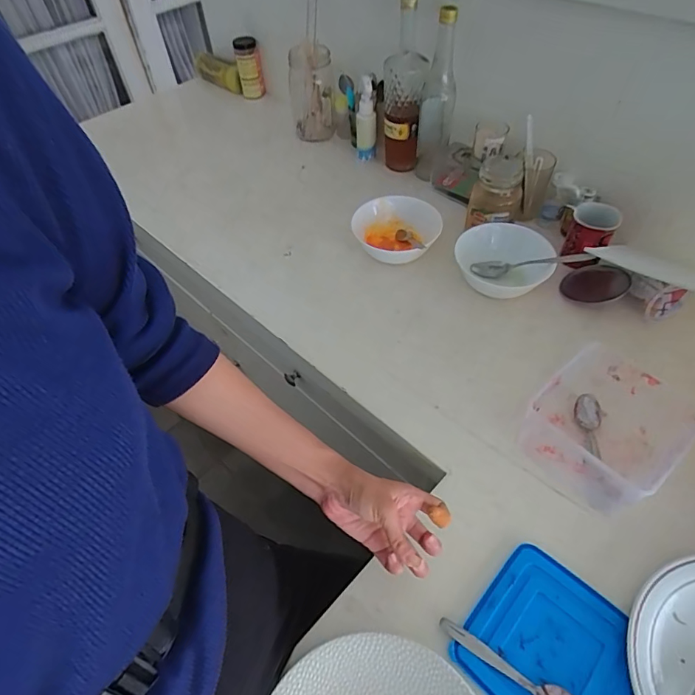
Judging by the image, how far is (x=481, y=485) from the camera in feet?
1.693

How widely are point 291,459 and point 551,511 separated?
0.293m

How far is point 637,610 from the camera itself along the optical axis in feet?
1.388

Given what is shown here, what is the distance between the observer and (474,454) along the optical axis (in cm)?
53.8

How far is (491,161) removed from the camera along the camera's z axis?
69.6cm

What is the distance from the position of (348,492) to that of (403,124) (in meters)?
0.648

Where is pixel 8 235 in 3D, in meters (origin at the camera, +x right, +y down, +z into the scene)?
(-0.126, -0.042, 0.171)

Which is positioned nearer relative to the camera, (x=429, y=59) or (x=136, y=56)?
(x=429, y=59)

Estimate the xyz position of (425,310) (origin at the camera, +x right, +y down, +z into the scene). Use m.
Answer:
(0.116, -0.055, 0.688)

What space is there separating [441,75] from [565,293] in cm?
38.5

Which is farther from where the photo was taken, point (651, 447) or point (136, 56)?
point (136, 56)

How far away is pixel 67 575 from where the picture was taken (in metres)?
0.187

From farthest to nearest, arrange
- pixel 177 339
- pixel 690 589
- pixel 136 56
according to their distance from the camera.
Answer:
pixel 136 56
pixel 690 589
pixel 177 339

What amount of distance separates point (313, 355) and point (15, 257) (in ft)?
1.570

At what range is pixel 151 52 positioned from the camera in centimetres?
171.2

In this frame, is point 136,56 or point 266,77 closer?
point 266,77

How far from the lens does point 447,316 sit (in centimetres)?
67.3

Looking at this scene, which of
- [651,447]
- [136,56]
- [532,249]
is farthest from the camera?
[136,56]

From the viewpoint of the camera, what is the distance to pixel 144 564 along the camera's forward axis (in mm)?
226

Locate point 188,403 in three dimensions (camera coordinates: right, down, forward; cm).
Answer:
(-13.4, 4.7, 38.7)

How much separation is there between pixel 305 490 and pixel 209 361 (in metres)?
0.145

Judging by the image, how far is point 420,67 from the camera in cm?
75.6

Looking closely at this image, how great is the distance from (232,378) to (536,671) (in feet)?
1.219
